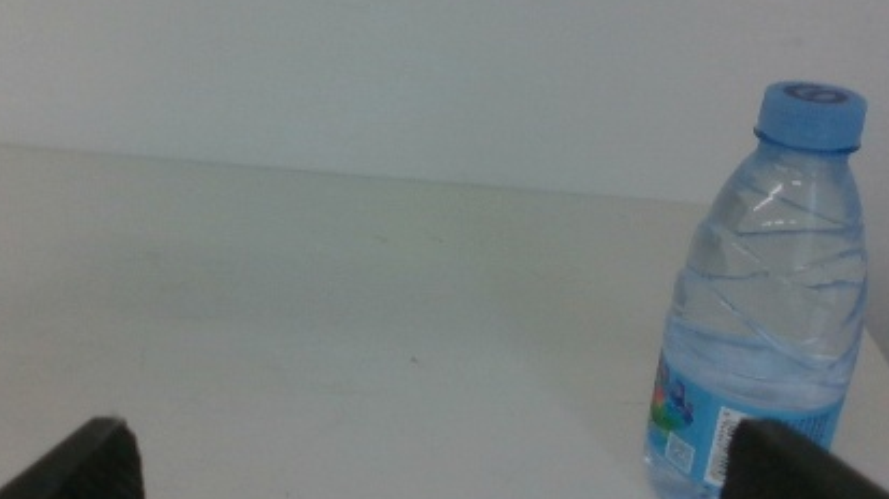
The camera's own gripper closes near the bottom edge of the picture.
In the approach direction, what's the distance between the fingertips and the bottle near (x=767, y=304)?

19.0 cm

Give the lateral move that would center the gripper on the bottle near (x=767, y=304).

Right by 11.6 cm

